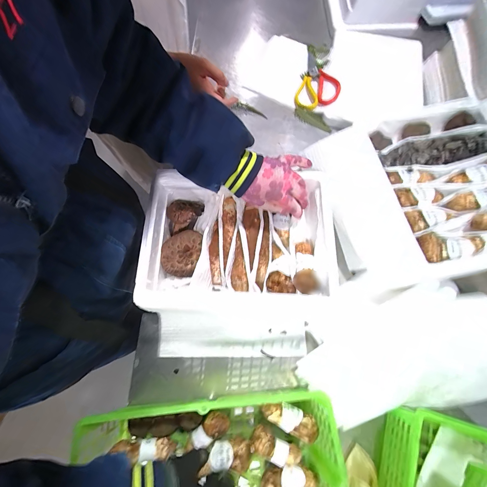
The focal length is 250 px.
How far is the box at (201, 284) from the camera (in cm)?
43.5
